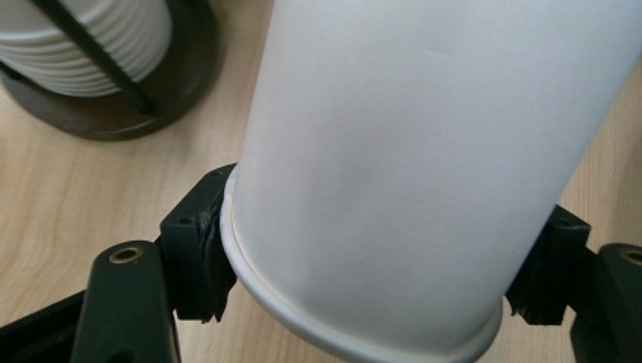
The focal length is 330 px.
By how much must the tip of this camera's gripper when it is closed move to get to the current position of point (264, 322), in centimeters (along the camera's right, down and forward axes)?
(-3.7, 6.6, 4.5)

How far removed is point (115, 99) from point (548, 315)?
18.9cm

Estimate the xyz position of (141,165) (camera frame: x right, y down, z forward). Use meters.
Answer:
(-0.092, -0.008, 0.167)

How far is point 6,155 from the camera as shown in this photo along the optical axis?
16.2cm

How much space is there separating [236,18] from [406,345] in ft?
0.62

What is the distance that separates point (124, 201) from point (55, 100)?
0.194ft

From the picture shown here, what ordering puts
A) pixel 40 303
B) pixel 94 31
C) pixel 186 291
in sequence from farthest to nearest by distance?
1. pixel 40 303
2. pixel 94 31
3. pixel 186 291

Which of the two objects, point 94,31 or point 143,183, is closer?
point 94,31

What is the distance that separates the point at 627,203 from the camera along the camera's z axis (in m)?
0.19

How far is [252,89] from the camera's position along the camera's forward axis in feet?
0.59

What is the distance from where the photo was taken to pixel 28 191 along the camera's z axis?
0.16 metres

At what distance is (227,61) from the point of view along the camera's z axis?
183mm

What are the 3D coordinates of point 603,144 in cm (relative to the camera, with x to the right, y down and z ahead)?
(16.9, -2.2, 19.5)

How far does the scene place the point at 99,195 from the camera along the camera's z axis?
162 mm

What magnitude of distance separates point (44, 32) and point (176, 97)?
0.06 metres

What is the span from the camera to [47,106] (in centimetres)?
15.8

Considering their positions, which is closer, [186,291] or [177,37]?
[186,291]

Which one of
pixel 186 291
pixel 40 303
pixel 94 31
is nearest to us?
pixel 186 291

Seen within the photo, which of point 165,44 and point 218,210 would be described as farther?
point 165,44

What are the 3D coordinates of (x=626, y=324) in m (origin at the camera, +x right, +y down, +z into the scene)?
(0.048, 0.022, 0.051)

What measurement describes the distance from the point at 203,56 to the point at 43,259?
125 mm

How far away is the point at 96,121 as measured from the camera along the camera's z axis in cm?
15.9

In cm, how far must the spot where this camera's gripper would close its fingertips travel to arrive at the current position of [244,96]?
9.9

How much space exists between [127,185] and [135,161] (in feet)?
0.04

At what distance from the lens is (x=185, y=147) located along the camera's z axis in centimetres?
17.1

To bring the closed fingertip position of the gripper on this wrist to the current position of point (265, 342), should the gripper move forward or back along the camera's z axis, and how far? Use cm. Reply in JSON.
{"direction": "forward", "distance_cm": 4.4}

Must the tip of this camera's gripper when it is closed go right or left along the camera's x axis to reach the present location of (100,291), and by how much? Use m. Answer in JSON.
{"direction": "left", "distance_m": 0.047}
